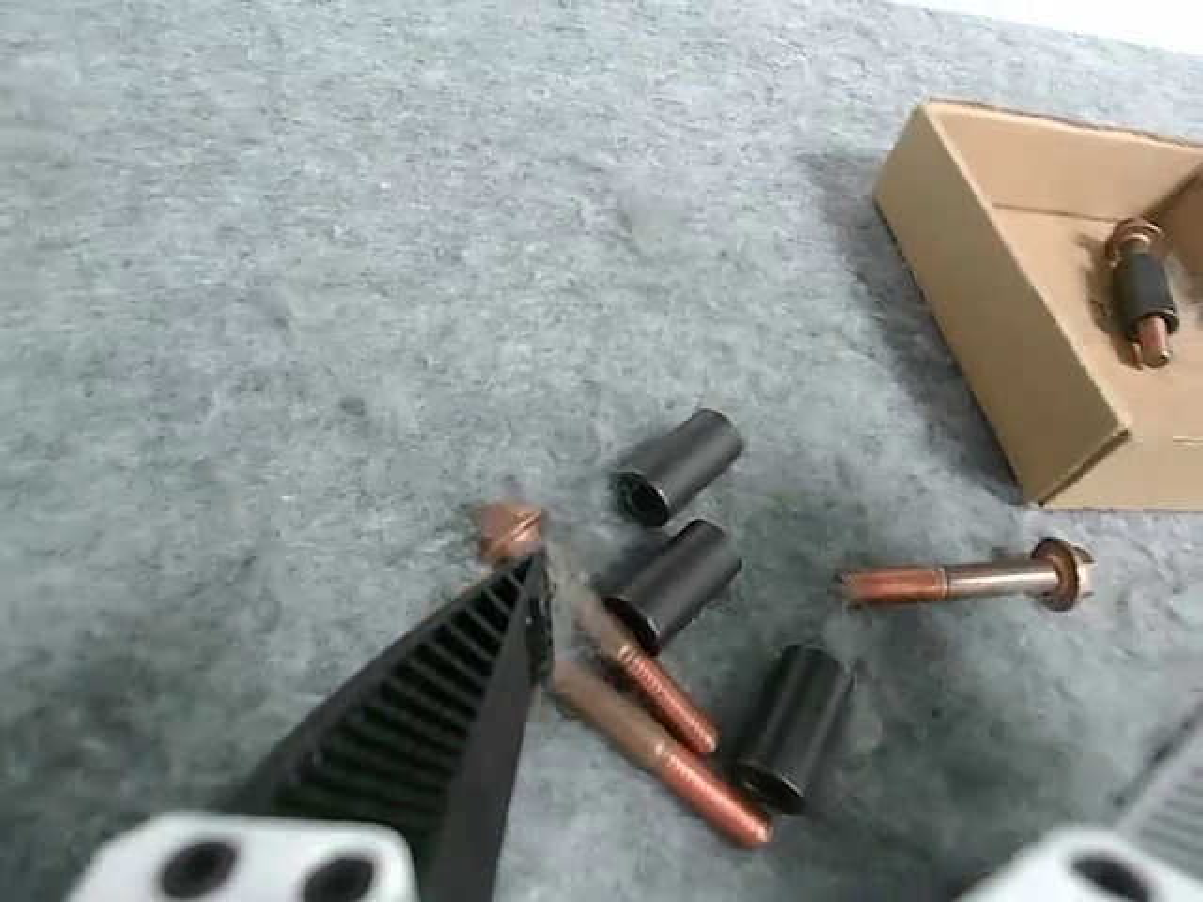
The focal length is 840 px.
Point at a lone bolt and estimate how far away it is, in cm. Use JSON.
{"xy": [968, 581], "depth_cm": 21.2}
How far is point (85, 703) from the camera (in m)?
0.161
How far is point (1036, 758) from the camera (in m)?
0.196
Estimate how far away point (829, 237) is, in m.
0.289
